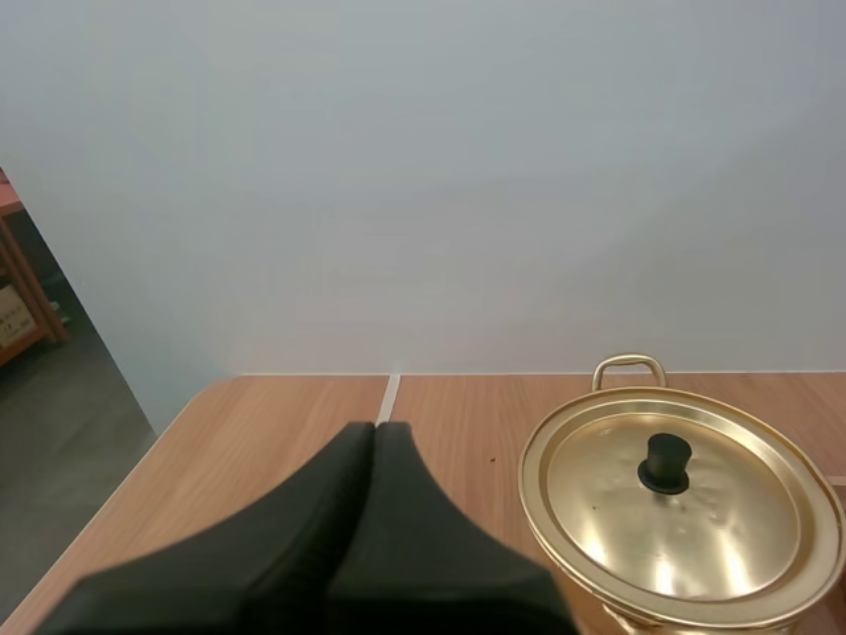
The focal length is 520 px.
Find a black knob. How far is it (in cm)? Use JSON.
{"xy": [666, 463], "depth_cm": 27.8}
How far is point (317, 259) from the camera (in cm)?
48.3
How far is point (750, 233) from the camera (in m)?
0.415
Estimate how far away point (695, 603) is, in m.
0.233
